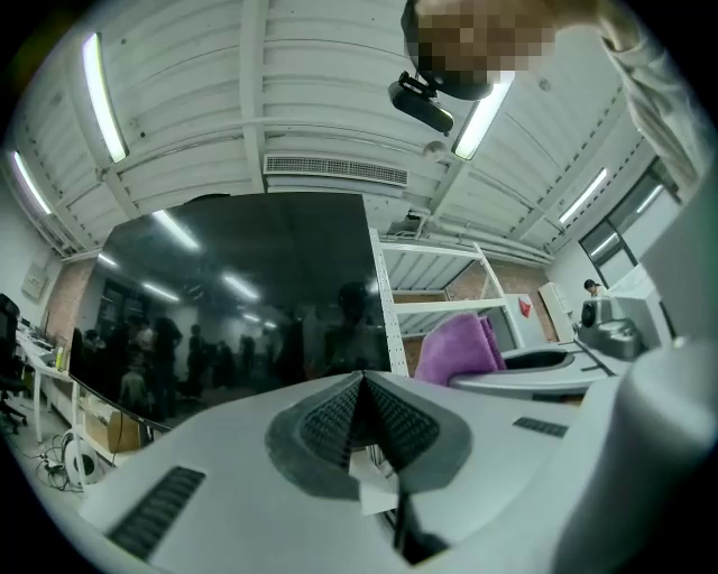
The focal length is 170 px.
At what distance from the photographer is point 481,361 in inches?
3.92

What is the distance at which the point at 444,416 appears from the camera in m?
0.052

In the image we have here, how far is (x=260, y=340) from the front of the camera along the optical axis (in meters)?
0.301

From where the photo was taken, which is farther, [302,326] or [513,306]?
[513,306]

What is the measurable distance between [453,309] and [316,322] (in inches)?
32.25

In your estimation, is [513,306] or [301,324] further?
[513,306]

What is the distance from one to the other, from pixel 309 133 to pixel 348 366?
144.1 centimetres

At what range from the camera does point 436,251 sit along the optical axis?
1.152 metres

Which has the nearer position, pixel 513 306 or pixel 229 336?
pixel 229 336

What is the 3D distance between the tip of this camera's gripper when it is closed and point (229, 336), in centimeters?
33.1

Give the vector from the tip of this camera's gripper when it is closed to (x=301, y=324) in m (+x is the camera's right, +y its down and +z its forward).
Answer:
(-0.128, 0.020, 0.221)

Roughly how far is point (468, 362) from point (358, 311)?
0.898ft

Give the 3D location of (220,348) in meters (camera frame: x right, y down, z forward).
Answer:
(-0.281, 0.120, 0.275)

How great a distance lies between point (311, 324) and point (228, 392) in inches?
8.47

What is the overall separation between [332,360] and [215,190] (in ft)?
5.390

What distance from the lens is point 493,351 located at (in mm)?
100

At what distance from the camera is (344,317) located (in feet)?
1.162

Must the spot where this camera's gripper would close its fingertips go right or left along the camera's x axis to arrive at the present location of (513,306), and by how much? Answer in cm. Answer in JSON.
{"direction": "right", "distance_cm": 112.2}

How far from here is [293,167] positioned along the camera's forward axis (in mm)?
1030

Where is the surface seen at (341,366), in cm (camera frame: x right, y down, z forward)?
(-3.5, 14.8, 30.6)

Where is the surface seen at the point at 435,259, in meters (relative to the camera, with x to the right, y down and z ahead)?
(0.594, -0.230, 1.257)

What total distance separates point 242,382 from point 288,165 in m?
1.333

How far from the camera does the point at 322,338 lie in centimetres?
32.7

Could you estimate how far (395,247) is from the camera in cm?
109.0
